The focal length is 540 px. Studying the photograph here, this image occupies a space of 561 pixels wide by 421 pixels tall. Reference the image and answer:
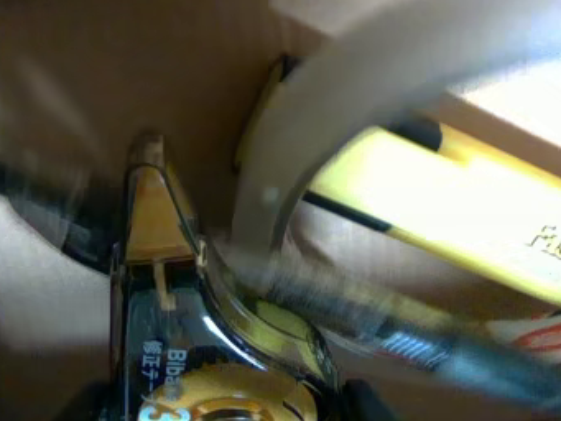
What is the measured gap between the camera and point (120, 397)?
73 millimetres

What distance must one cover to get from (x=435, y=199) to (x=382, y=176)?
0.47 inches

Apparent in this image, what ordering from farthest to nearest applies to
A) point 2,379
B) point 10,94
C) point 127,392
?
point 2,379 → point 10,94 → point 127,392

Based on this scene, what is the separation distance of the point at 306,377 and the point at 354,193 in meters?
0.037

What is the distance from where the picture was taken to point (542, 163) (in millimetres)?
120

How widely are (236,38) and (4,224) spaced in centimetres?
6.2

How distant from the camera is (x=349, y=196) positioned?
0.332ft

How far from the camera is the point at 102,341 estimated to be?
4.88 inches

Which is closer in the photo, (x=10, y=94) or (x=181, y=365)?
(x=181, y=365)

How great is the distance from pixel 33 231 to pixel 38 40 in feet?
0.130

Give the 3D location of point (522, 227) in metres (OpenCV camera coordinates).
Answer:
(0.047, 0.003, 0.111)

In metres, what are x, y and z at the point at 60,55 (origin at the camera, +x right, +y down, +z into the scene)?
(-0.041, -0.029, 0.097)

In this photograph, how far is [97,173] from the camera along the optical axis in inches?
4.19

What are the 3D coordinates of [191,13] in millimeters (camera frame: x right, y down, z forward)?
(-17, -36, 98)

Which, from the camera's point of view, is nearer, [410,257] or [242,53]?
[242,53]

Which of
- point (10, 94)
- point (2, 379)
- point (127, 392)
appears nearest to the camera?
point (127, 392)

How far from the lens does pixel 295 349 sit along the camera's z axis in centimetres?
8.1

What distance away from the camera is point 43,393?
128 millimetres

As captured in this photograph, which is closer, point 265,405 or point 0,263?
point 265,405

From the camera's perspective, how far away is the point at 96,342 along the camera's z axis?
0.407 ft

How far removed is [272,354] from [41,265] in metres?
0.064

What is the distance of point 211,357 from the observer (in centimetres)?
7.3
